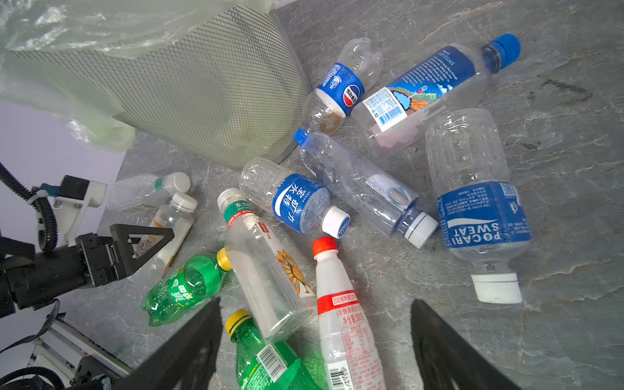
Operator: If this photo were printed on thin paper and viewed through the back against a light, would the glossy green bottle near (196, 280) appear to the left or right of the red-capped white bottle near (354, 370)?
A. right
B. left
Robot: A
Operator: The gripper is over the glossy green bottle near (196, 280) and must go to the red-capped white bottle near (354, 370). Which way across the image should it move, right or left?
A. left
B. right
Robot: B
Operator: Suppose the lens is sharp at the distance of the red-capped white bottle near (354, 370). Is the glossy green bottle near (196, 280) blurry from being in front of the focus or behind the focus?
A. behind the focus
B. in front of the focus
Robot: A
